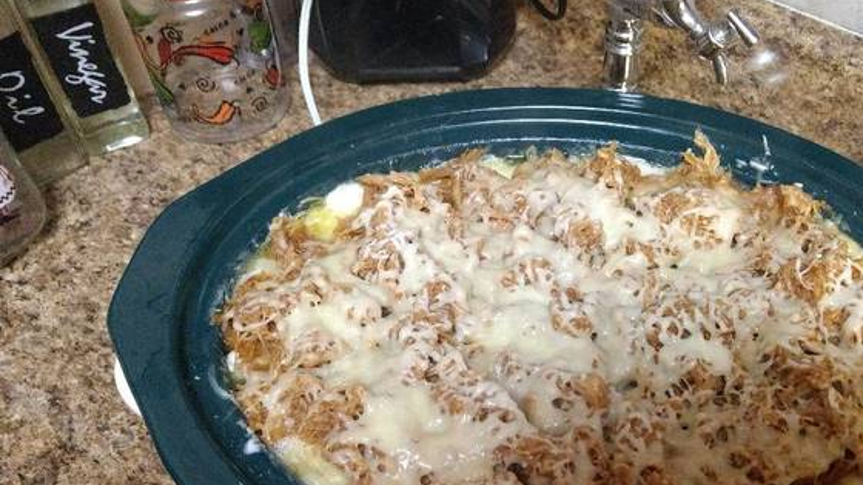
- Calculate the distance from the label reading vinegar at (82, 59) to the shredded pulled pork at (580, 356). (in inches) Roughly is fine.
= 13
